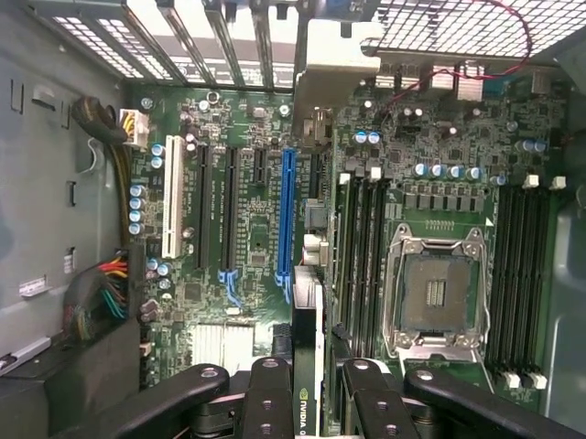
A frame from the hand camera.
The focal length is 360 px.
Q1. Is the gpu at pixel <308, 352> at a shallower depth than point <130, 253>?
A1. Yes.

Q2. does the camera sit more than 6 inches from point <265, 153>
A2. Yes.

Q3. Assess if point <397, 13> is at a larger distance from the camera than point <503, 69>.
A3. No.

Q4. What is the depth value of point <21, 193> (inches)?
A4. 6.5

Q5. Measure point <90, 372> to the gpu at pixel <308, 352>, straight line. Measure in inches.
A5. 5.2

Q6. What depth would a depth sensor at the camera report for point <90, 372> (inches)?
A6. 7.3

